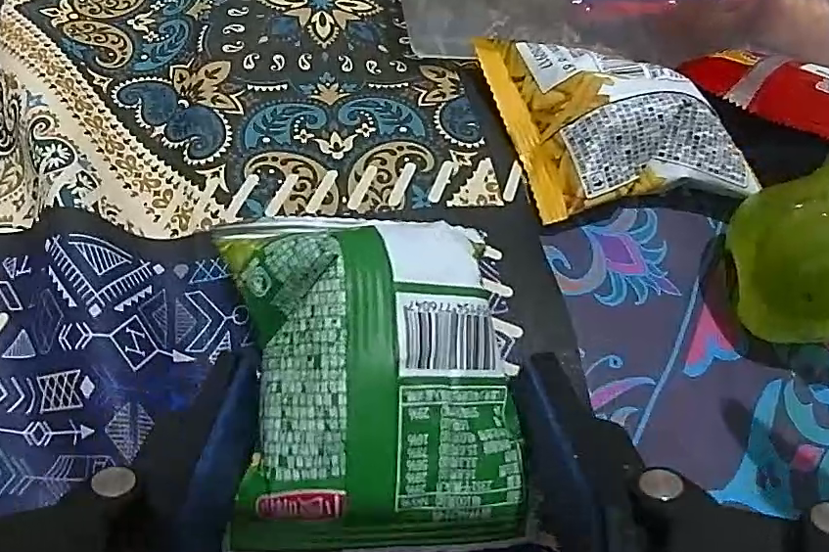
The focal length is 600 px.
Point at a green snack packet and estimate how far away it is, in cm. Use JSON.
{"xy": [379, 384], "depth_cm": 9.9}
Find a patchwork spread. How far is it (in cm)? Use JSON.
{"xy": [233, 41], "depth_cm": 17.7}
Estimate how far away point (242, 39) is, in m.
0.178
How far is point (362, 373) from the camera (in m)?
0.099
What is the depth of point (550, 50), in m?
0.176
